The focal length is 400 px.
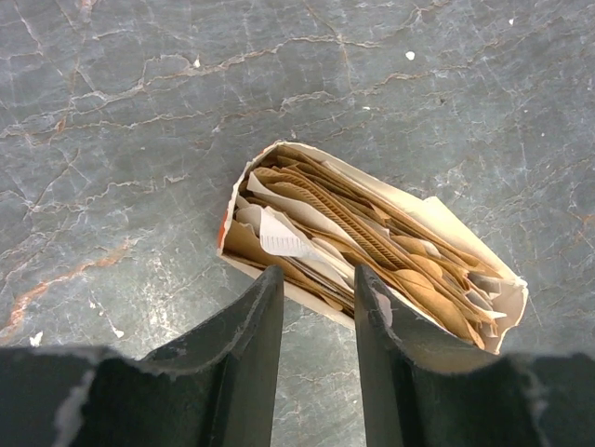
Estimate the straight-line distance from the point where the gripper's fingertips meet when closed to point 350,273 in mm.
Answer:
23

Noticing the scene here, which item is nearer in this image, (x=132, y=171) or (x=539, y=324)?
(x=132, y=171)

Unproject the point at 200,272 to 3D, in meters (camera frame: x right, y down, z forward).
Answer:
(-0.066, 0.033, 0.280)

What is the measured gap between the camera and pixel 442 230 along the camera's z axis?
0.175 meters

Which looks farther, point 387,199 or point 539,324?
point 539,324

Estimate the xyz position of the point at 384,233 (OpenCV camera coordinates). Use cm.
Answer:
(3.8, 0.4, 17.2)

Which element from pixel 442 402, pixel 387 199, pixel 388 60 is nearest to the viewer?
pixel 442 402

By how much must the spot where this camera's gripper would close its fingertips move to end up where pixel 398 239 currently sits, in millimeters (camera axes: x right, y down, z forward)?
(37, -12, 24)

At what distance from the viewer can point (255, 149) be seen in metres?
0.283

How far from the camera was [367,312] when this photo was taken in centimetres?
10.1

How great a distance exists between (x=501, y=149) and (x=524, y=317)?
0.476 ft

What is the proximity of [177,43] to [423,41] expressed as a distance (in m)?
0.181

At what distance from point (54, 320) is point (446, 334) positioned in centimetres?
26.3

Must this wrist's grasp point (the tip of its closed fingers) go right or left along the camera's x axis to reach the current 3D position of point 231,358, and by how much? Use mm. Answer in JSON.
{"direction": "left", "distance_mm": 19}

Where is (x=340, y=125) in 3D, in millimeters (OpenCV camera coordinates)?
(32, -72, 294)

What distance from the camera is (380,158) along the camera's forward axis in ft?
0.990

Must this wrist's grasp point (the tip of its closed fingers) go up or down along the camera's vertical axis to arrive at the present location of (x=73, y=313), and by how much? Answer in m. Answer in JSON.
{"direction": "down", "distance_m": 0.039}

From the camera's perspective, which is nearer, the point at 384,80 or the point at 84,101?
the point at 84,101

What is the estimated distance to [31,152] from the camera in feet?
0.845

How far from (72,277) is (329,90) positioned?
0.214 metres

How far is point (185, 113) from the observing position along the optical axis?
0.274 meters

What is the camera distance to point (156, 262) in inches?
10.80

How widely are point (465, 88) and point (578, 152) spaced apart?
12.5 centimetres

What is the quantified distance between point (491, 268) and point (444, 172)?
0.151 m

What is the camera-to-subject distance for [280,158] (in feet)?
0.551

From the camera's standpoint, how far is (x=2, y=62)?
253mm

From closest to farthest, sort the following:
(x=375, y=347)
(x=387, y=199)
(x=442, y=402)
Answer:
(x=442, y=402) → (x=375, y=347) → (x=387, y=199)
